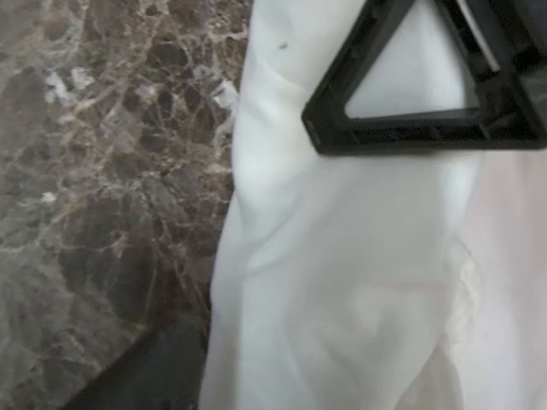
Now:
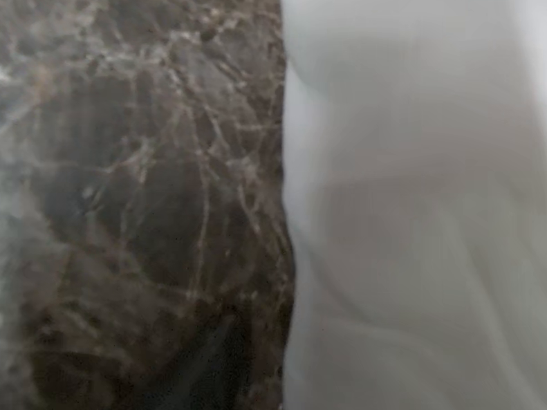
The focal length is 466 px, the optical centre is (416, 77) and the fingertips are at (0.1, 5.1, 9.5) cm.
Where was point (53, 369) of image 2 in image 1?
[55, 371]
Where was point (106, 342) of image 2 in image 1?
[87, 355]
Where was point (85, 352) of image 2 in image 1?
[75, 360]
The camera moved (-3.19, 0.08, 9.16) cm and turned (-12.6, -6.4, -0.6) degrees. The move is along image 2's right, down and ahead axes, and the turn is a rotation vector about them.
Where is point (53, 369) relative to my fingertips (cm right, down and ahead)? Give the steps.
Match in image 1: (55, 371)
Lens distortion: small
With the camera's turn undone = (55, 371) rotated by (12.6, 6.4, 0.6) degrees = (159, 226)
Parallax in y = 226 - 369 = -143 px
Pixels from centre = 226 - 77 = 149 px
Depth = (focal length * move down - pixels from centre * move ahead) / parallax = (466 * 0.08 - 149 * 9.16) / (-143) = (37.28 - 1364.84) / (-143) = -1327.56 / (-143) = 9.3 cm
Right of the camera ~ -7.3 cm
Down from the camera ~ 5.4 cm
From the fingertips = (right, down, depth) - fingertips = (-7.3, 5.4, 9.3) - (0.1, 5.1, 9.5) = (-7.4, 0.3, -0.2) cm
Between the fingers? no
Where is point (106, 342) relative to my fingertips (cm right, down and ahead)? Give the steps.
Match in image 1: (87, 355)
Lens distortion: small
With the camera's turn undone = (87, 355) rotated by (12.6, 6.4, 0.6) degrees = (183, 215)
Parallax in y = 215 - 342 = -127 px
Pixels from centre = 215 - 77 = 138 px
Depth = (focal length * move down - pixels from centre * move ahead) / parallax = (466 * 0.08 - 138 * 9.16) / (-127) = (37.28 - 1264.08) / (-127) = -1226.8 / (-127) = 9.7 cm
Right of the camera ~ -6.5 cm
Down from the camera ~ 5.1 cm
From the fingertips = (right, down, depth) - fingertips = (-6.5, 5.1, 9.7) - (0.1, 5.1, 9.5) = (-6.6, 0.0, 0.2) cm
Between the fingers? no
